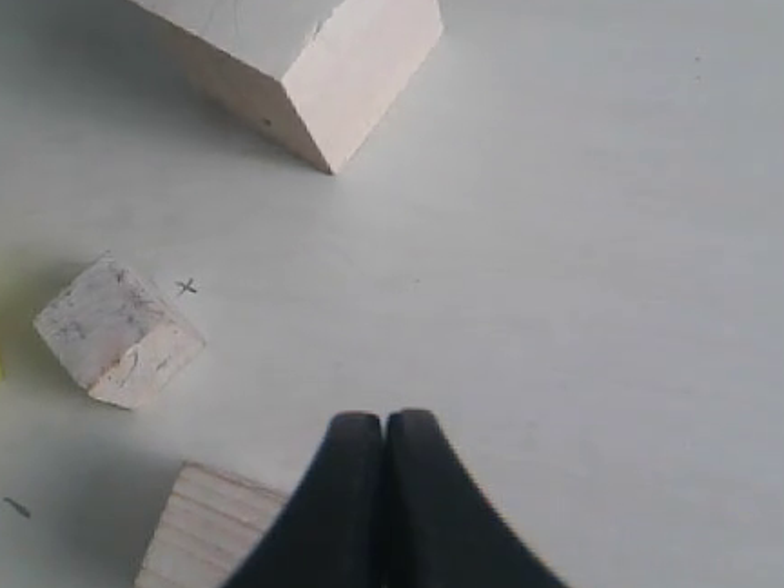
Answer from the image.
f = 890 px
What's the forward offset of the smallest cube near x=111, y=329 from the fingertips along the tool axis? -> approx. 0.193 m
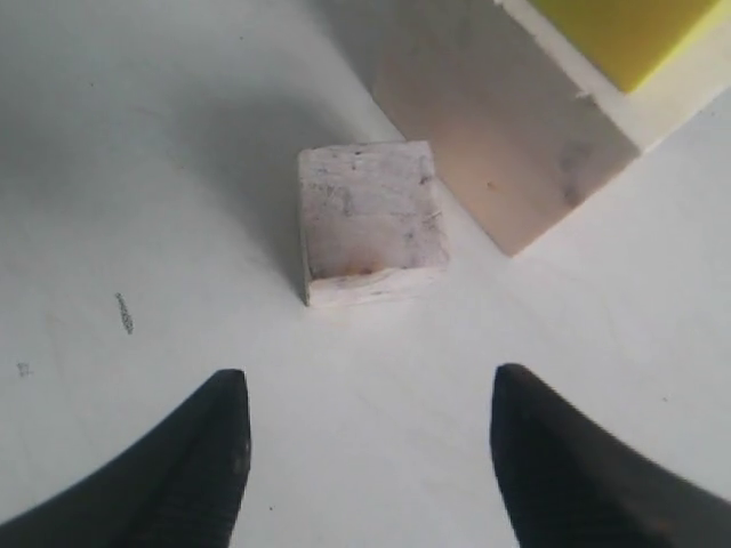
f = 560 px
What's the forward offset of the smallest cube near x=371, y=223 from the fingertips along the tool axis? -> approx. 0.047 m
